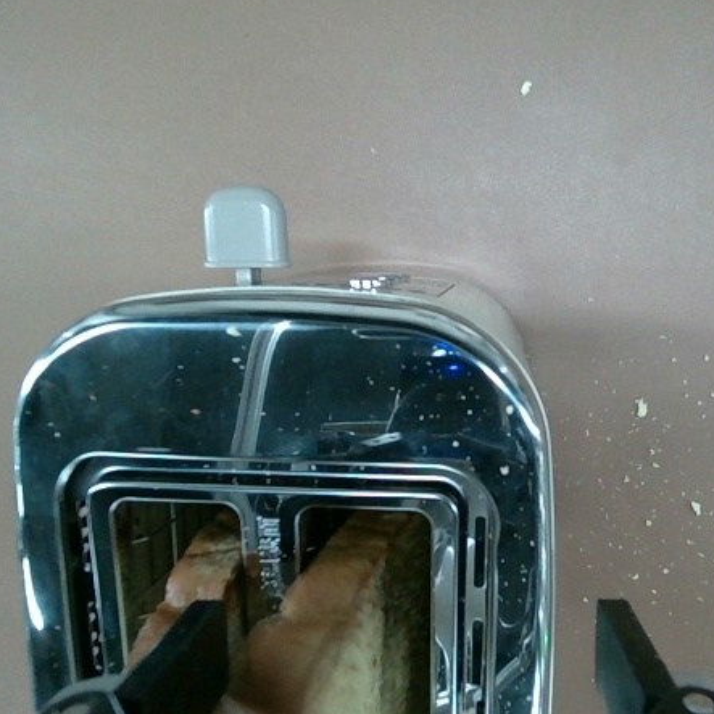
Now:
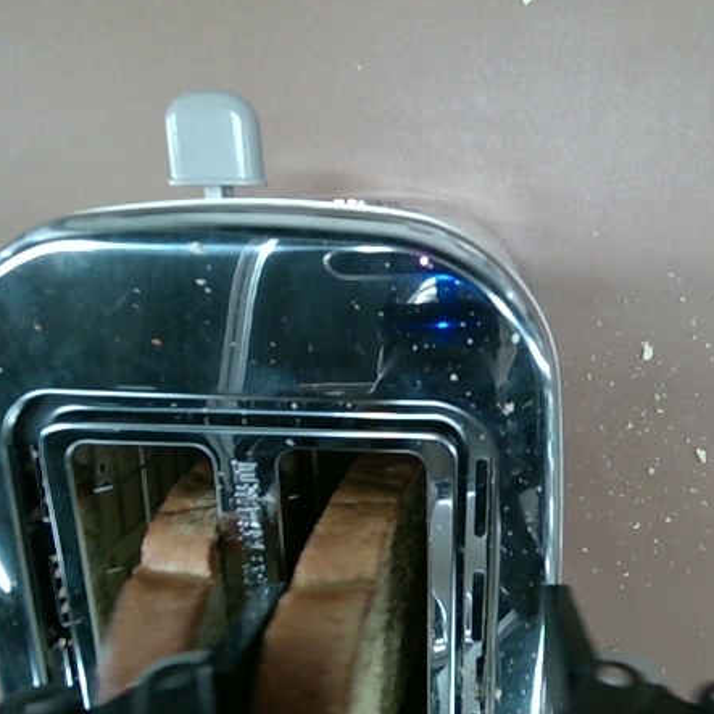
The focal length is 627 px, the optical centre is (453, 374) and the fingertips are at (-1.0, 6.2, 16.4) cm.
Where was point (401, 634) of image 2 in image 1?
[409, 674]
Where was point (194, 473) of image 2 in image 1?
[217, 520]
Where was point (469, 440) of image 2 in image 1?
[469, 499]
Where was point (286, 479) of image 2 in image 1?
[304, 533]
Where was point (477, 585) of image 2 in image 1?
[477, 633]
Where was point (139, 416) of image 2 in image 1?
[176, 476]
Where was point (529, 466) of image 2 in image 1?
[522, 523]
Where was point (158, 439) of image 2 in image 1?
[192, 497]
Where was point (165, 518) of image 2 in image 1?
[188, 559]
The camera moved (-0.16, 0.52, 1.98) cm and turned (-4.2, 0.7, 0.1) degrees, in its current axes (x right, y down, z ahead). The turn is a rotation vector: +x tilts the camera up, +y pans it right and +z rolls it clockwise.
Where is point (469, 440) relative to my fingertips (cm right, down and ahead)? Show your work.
In image 1: (469, 499)
Lens distortion: small
With the camera's turn undone = (469, 499) rotated by (4.2, -0.7, -0.1) degrees = (461, 452)
Disparity in y = 452 − 440 = 12 px
Pixels from centre = 452 − 374 = 78 px
Depth = (focal length × move down − pixels from centre × move ahead) ÷ disparity = (627 × 0.52 − 78 × 1.98) ÷ 12 = (326.04 − 154.44) ÷ 12 = 171.6 ÷ 12 = 14.3 cm
Right of the camera = (x − centre x) × depth ÷ focal length = (469 − 453) × 14.3 ÷ 627 = 0.4 cm
Down from the camera = (y − centre y) × depth ÷ focal length = (440 − 374) × 14.3 ÷ 627 = 1.5 cm
From the fingertips = (right, down, depth) − fingertips = (0.4, 1.5, 14.3) − (-1.0, 6.2, 16.4) = (1.4, -4.7, -2.1) cm
Is that point where the fingertips would close? no
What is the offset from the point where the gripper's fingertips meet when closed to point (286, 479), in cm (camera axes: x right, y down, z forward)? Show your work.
In image 1: (304, 533)
Lens distortion: small
With the camera's turn undone = (304, 533) rotated by (4.2, -0.7, -0.1) degrees = (299, 486)
Disparity in x = 299 − 286 = 13 px
Pixels from centre = 299 − 453 = -154 px
Depth = (focal length × move right − pixels from centre × move ahead) ÷ disparity = (627 × (-0.16) − (-154) × 1.98) ÷ 13 = (-100.32 − (-304.92)) ÷ 13 = 204.6 ÷ 13 = 15.7 cm
Right of the camera = (x − centre x) × depth ÷ focal length = (286 − 453) × 15.7 ÷ 627 = -4.2 cm
Down from the camera = (y − centre y) × depth ÷ focal length = (479 − 374) × 15.7 ÷ 627 = 2.6 cm
From the fingertips = (right, down, depth) − fingertips = (-4.2, 2.6, 15.7) − (-1.0, 6.2, 16.4) = (-3.2, -3.6, -0.7) cm
Is that point where the fingertips would close? no
